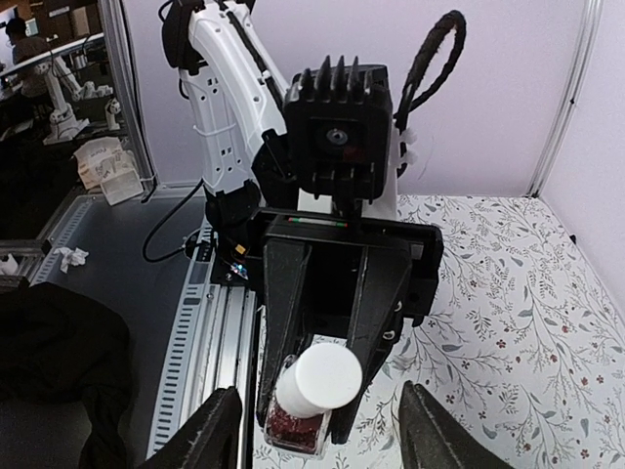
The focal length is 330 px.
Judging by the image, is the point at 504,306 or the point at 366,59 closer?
the point at 504,306

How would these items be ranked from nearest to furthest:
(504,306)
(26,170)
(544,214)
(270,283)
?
(270,283) → (504,306) → (544,214) → (26,170)

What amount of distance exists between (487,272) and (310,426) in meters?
0.578

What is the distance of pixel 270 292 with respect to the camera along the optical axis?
0.134m

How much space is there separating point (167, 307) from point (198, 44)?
40.1cm

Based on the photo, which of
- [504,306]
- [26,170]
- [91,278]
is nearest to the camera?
[504,306]

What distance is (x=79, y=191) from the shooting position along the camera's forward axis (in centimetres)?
76.5

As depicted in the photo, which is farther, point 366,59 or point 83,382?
point 366,59

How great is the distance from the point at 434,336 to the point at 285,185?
0.351 m

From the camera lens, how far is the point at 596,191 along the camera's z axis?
0.568 meters

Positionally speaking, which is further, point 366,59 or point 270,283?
point 366,59

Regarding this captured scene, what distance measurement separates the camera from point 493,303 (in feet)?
1.688

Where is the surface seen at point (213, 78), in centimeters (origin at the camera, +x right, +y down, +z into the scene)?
(-12.8, -19.5, 38.0)

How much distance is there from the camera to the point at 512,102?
2.108 feet

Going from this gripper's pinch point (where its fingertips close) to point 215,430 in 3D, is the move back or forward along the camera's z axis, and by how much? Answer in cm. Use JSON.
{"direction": "back", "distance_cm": 1.9}

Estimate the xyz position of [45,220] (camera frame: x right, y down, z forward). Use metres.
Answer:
(-0.701, -0.032, 0.674)

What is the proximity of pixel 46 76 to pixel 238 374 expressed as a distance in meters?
1.157

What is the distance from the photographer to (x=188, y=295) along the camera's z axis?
526mm

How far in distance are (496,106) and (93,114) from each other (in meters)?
1.320

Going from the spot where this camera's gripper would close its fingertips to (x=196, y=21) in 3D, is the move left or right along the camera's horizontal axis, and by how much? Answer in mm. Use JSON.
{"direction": "left", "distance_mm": 124}

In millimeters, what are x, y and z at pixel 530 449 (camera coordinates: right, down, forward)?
(299, 299, 322)

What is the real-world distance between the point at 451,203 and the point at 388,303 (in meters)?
0.669

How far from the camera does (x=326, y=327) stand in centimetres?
17.9

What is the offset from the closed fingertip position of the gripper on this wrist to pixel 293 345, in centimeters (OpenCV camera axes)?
(-0.9, -0.8, 3.3)

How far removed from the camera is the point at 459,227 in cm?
66.4

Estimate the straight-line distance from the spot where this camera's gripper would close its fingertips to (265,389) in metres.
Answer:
0.025

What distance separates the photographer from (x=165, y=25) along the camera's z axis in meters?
0.318
